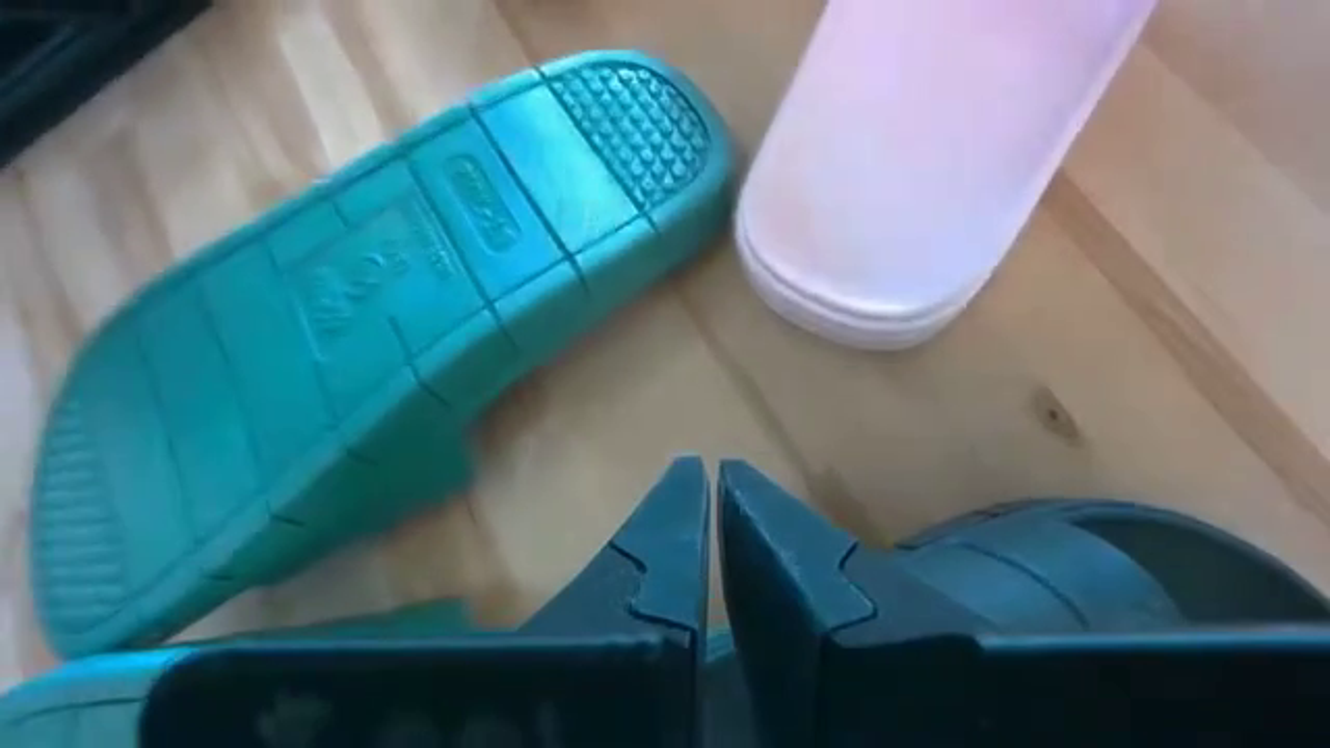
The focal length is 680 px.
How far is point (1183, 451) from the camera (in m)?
0.183
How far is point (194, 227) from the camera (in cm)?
30.3
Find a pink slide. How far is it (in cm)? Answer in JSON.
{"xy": [944, 94], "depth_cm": 19.7}
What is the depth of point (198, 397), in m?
0.196
